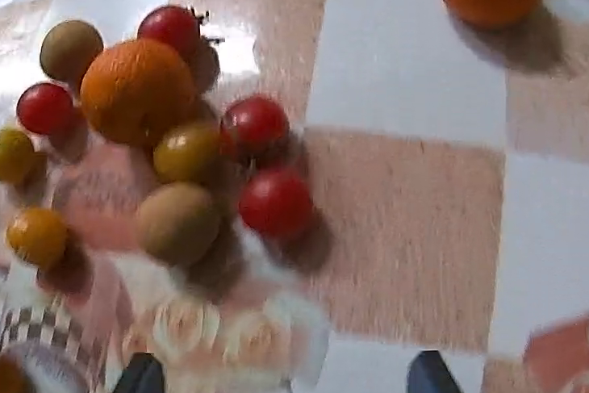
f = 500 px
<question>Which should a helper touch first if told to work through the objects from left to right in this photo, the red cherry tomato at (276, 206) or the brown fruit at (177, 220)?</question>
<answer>The brown fruit.</answer>
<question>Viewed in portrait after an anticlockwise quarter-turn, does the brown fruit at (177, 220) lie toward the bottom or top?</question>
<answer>Bottom.</answer>
